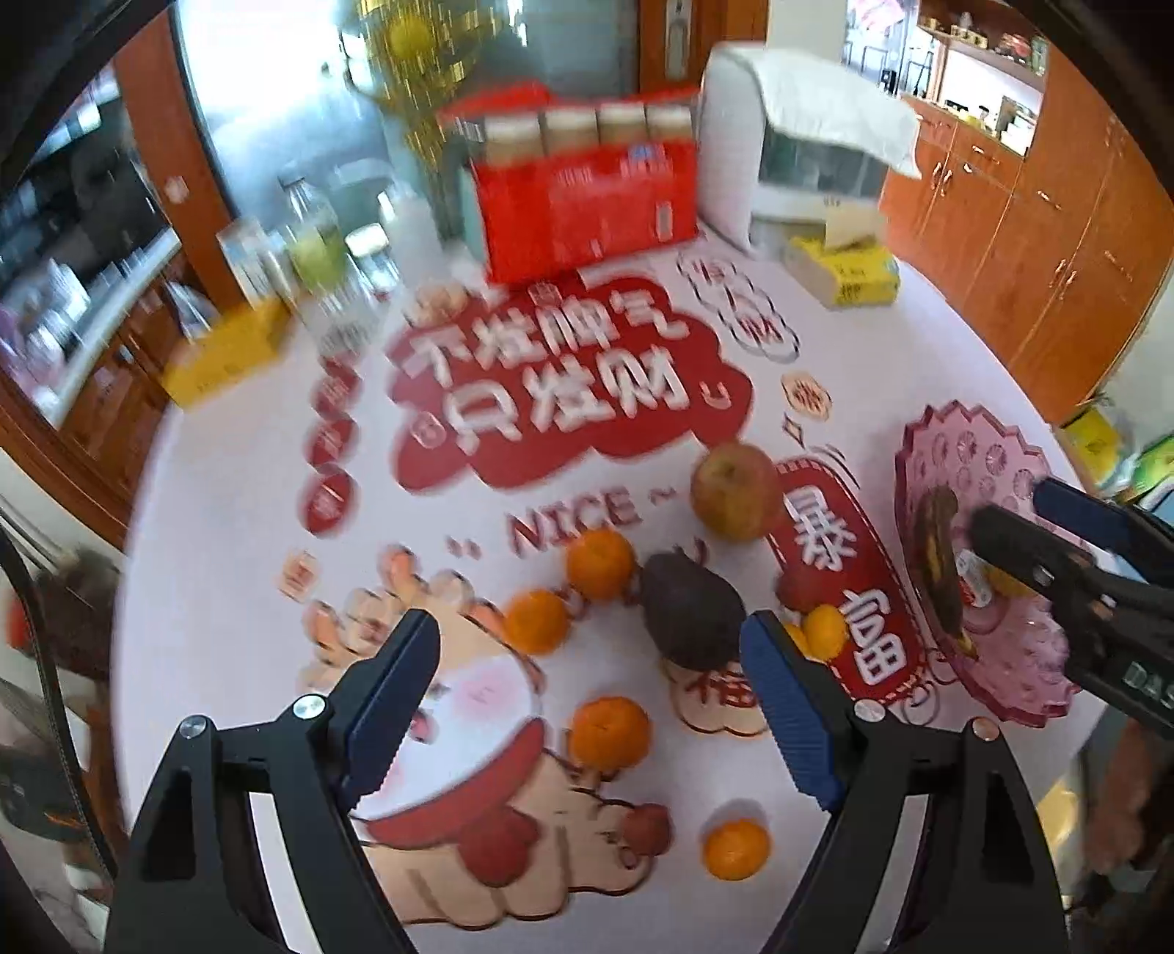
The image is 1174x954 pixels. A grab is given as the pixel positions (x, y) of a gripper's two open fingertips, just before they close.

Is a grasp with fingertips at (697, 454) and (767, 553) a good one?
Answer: Yes

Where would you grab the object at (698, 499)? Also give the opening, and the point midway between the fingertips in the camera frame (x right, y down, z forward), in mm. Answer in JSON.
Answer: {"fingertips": [[677, 472], [787, 529]], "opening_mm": 87, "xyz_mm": [102, 2, 298]}

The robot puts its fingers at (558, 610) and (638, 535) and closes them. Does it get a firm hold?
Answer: No

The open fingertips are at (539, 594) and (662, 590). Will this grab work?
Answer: No

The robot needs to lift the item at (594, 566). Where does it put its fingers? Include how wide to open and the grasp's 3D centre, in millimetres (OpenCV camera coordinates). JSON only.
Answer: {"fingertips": [[552, 572], [649, 574]], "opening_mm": 63, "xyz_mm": [11, 49, 292]}

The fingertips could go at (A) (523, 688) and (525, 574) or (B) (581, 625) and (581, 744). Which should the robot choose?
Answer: A

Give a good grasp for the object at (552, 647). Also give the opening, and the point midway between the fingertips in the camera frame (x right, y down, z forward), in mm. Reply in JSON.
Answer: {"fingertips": [[497, 586], [589, 670]], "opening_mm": 82, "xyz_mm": [-27, 81, 275]}

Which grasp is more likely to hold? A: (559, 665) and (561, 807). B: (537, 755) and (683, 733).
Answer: B

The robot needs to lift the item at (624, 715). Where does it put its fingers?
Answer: [[598, 683], [621, 784]]

